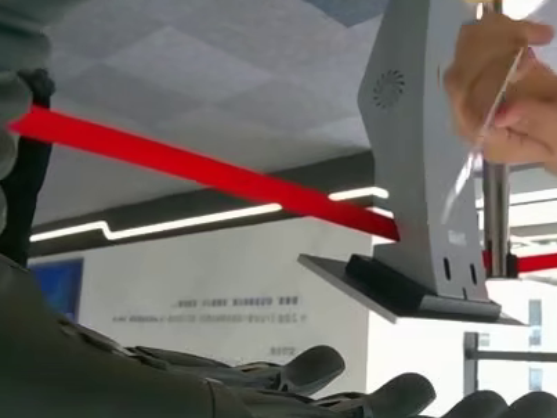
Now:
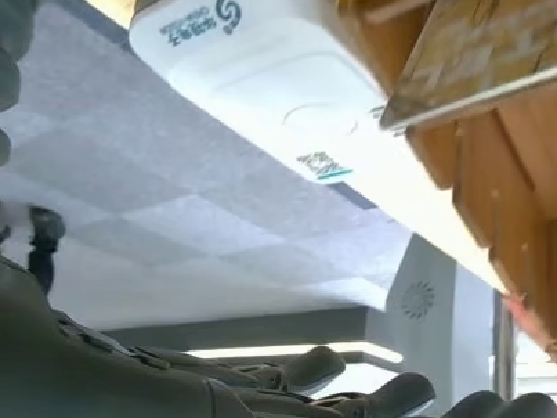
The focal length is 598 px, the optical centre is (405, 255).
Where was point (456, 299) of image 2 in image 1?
[428, 83]
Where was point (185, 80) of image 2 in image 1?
out of view
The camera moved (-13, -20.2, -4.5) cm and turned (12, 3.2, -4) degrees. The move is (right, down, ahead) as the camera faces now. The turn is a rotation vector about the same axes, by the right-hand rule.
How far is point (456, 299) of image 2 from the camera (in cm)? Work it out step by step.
Match in image 1: (428, 83)
Lens distortion: small
With the camera's turn undone = (428, 83) rotated by (-12, -3.2, 4) degrees = (401, 214)
Shift in y = 214 - 299 = -85 px
Pixels from centre = 214 - 255 = -41 px
Depth = (focal length * move down - pixels from centre * move ahead) / shift = (598 * (-20.2) - (-41) * (-4.5)) / (-85) = (-12079.6 - 184.5) / (-85) = -12264.1 / (-85) = 144.3 cm
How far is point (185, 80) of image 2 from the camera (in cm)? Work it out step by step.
Match in image 1: out of view, so can't triangulate
Depth: about 22.1 cm
